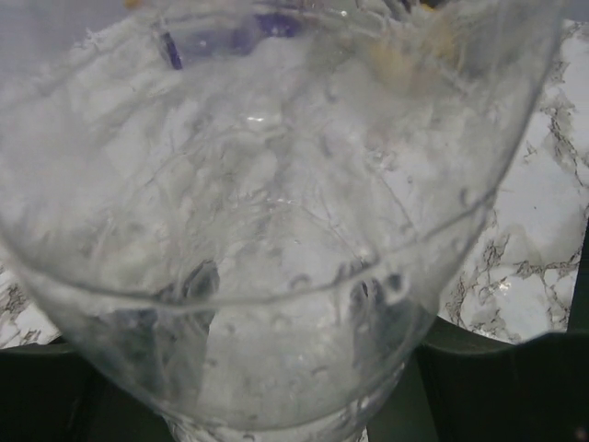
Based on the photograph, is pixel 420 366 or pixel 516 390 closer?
pixel 516 390

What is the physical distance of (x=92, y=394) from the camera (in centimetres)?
6.0

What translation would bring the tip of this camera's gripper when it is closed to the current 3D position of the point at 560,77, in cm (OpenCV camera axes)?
(32.3, -19.6, 27.9)

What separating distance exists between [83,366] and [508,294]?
29.9cm

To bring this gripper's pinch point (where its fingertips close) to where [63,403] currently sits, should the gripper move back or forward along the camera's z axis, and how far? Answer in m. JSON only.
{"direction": "back", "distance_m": 0.092}

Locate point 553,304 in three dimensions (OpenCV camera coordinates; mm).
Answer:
(196, 60, 272)

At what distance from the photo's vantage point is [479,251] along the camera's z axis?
0.990ft

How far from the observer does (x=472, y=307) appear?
275 millimetres

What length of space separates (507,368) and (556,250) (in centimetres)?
32.0

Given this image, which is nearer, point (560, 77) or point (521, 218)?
point (521, 218)

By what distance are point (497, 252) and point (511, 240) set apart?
0.062 ft

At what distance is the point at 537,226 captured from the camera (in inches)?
12.28

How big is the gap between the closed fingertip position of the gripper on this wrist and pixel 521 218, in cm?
26.8

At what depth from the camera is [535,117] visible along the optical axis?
15.43 inches

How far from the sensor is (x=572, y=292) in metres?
0.276

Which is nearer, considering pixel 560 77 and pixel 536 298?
pixel 536 298

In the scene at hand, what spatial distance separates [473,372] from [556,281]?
300mm

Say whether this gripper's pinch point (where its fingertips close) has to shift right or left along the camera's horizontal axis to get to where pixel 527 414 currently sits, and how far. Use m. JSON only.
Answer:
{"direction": "right", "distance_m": 0.031}

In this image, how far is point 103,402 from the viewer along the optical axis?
63mm

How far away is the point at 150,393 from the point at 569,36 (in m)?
0.630

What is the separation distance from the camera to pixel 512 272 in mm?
289

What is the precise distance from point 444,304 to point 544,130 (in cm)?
24.2

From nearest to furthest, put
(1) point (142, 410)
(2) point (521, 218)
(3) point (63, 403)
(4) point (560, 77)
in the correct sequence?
(3) point (63, 403)
(1) point (142, 410)
(2) point (521, 218)
(4) point (560, 77)

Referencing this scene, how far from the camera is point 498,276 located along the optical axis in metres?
0.288

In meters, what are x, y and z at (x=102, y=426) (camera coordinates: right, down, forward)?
(-0.037, 0.038, 0.067)

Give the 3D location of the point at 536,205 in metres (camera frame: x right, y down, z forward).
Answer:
(0.218, -0.018, 0.325)

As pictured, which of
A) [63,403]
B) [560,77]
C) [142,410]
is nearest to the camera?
[63,403]
